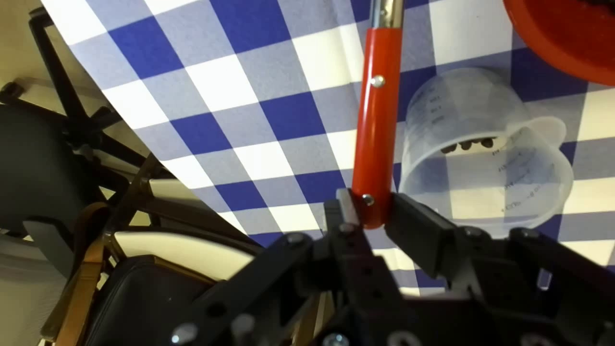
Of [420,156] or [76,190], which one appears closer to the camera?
[420,156]

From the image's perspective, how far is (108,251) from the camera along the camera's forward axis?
817 mm

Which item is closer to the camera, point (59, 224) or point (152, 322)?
point (59, 224)

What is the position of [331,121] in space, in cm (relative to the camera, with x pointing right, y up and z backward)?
(2.0, 4.1, -28.4)

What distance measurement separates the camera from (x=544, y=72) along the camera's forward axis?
0.756ft

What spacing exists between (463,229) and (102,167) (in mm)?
1194

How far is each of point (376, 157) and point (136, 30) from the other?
211 mm

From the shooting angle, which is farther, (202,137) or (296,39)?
(202,137)

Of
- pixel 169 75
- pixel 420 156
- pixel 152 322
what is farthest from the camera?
pixel 152 322

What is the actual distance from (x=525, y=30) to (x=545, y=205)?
0.094 m

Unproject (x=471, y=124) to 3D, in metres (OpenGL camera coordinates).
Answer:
(0.082, 0.024, -0.175)

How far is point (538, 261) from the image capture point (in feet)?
0.354

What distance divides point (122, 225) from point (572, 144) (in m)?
0.845

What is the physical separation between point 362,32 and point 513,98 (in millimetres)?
100

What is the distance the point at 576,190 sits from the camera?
0.293 m

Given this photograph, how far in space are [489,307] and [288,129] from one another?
0.232 m

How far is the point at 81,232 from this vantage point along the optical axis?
81.2 centimetres

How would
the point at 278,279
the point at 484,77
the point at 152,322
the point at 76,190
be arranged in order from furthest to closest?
the point at 76,190
the point at 152,322
the point at 484,77
the point at 278,279

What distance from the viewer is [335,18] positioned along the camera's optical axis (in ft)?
0.748

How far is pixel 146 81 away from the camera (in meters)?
0.287

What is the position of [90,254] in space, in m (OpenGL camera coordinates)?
(-0.484, -0.183, -0.789)

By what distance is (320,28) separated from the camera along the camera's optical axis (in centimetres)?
23.4

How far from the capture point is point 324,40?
0.239 meters
